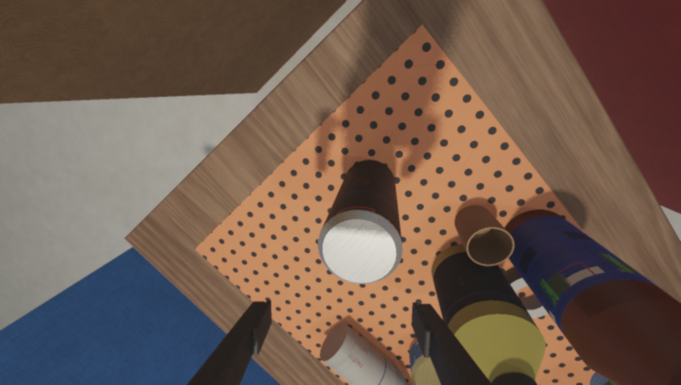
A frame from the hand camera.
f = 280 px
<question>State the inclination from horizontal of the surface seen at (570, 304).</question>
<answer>89°</answer>
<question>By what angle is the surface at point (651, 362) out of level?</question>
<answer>62°</answer>
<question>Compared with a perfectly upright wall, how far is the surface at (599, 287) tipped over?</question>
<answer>0°</answer>
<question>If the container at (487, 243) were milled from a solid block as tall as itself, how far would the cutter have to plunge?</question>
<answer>46 mm</answer>
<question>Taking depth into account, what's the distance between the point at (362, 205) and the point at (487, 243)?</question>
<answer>176 mm</answer>
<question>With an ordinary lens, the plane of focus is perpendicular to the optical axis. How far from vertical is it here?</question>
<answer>68°</answer>
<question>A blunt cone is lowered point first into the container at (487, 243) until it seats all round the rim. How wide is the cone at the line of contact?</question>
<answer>36 mm</answer>
